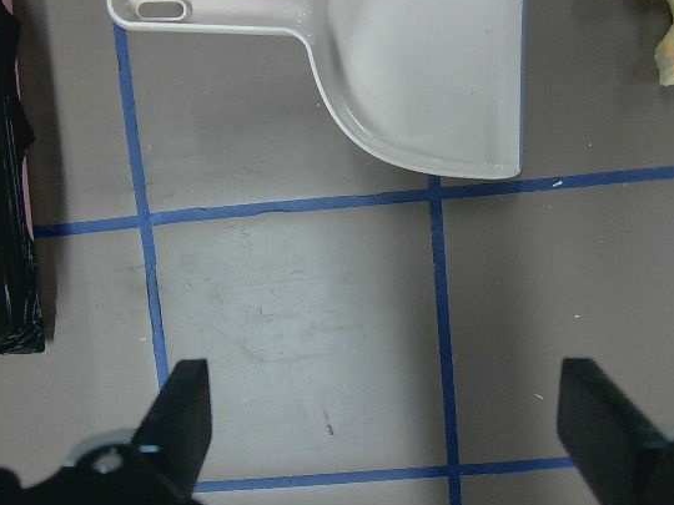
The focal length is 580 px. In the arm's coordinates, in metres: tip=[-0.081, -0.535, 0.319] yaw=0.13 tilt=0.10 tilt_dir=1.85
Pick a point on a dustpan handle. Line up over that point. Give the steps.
Dustpan handle: pixel (140, 5)
Going straight down, the gripper lands at: (373, 229)
Error right in the picture ≈ -0.150 m
Error up in the picture ≈ 0.159 m
Picture right, in the arm's axes = (cos(yaw), sin(yaw)) = (cos(0.13), sin(0.13)) = (0.992, 0.130)
Picture up, in the arm's axes = (-sin(yaw), cos(yaw)) = (-0.130, 0.992)
Move = error right × picture right + error up × picture up = -0.150 × (0.992, 0.130) + 0.159 × (-0.130, 0.992) = (-0.169, 0.138) m
Target = tip + move = (-0.081, -0.535) + (-0.169, 0.138) = (-0.250, -0.397) m
Length of the move = √((-0.169)² + 0.138²) = 0.218 m
Already lined up (within 0.02 m)? 0.218 ≥ 0.02, so no
